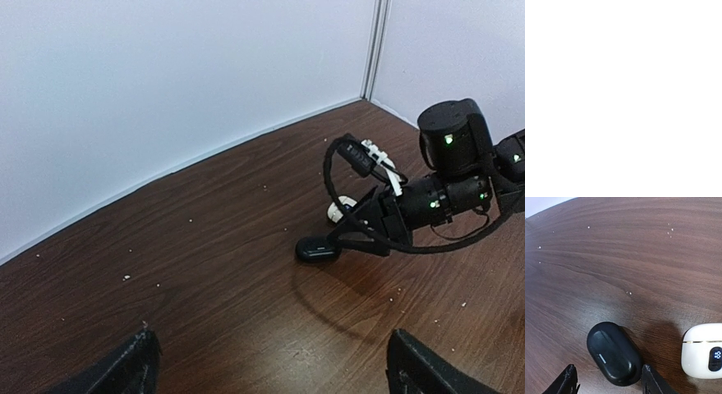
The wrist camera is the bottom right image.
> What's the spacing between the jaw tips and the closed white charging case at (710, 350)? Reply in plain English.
I'd put it at 7.7 centimetres.
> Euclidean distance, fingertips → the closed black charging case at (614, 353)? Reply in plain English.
I'd put it at 2.3 centimetres.
